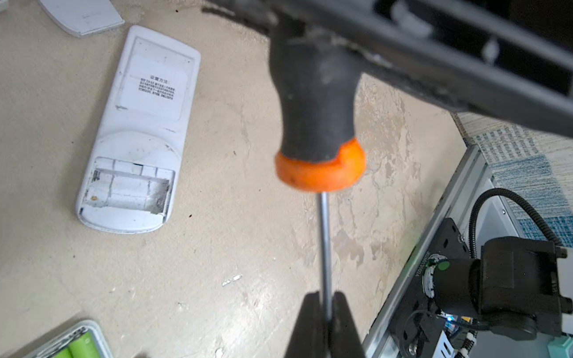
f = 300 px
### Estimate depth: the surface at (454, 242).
431 mm

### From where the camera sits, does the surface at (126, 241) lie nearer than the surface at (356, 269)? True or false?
true

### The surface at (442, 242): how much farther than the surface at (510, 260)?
128 mm

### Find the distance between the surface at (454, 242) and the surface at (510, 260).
143 mm

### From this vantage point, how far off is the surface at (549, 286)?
265 mm

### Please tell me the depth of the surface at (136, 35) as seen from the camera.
238 mm

